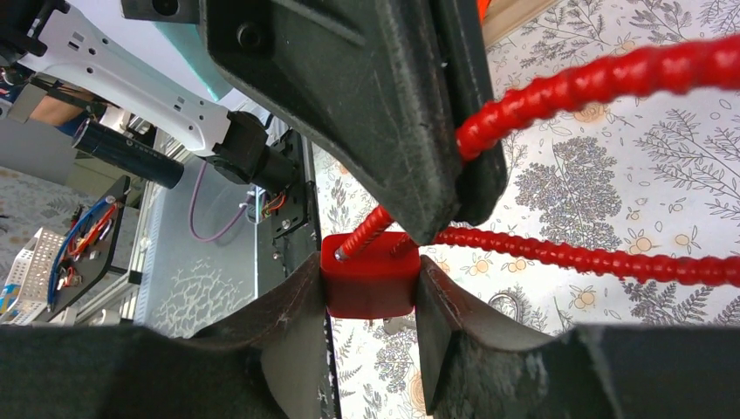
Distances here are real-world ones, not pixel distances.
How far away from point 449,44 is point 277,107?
42 millimetres

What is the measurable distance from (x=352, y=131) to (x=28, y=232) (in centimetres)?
241.2

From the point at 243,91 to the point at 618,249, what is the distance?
12.55 inches

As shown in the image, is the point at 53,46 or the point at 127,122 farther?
the point at 127,122

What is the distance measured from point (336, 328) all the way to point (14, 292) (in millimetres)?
1329

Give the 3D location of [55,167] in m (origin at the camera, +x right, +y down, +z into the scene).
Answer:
(-1.756, -0.258, 2.058)

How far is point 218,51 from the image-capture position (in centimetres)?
9.7

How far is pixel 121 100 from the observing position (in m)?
0.409

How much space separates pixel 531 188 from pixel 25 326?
1.260ft

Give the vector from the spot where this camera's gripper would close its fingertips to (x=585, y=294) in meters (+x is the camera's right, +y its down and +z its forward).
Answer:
(0.175, 0.048, 0.158)

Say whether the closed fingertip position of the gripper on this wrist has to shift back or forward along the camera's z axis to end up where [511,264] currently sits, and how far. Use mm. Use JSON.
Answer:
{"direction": "forward", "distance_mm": 204}

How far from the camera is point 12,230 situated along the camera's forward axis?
1776 millimetres

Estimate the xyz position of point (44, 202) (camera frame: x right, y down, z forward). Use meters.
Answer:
(-1.690, -0.060, 1.913)

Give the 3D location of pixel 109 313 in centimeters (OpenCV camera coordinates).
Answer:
(-58.0, 21.9, 81.9)

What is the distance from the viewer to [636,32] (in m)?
0.363

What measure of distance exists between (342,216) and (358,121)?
1.455 feet

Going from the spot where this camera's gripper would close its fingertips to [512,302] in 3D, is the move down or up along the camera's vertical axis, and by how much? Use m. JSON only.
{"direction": "down", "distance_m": 0.062}

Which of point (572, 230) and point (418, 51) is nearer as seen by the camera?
point (418, 51)

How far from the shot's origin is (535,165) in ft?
1.230

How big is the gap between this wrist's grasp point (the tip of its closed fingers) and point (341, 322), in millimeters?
319

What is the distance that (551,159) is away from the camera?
36.7cm

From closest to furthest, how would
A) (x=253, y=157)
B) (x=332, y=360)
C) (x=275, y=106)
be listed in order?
1. (x=275, y=106)
2. (x=332, y=360)
3. (x=253, y=157)

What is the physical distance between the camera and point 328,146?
0.263ft

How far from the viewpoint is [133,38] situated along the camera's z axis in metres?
0.679

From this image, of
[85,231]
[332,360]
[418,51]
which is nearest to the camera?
[418,51]

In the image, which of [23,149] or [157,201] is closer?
[157,201]

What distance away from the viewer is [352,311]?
0.137 meters
